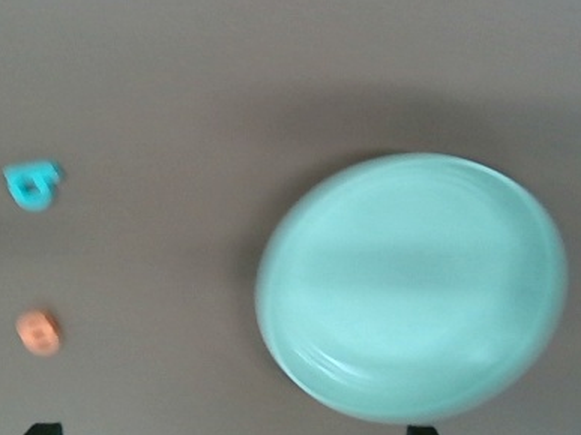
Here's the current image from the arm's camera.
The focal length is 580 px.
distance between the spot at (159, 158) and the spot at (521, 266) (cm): 25.0
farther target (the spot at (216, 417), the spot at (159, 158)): spot at (216, 417)
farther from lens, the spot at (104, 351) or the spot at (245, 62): spot at (104, 351)
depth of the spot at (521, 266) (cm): 39.4
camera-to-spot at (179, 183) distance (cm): 37.1
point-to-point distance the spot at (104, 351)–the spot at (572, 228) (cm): 33.9
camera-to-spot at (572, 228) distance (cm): 39.8
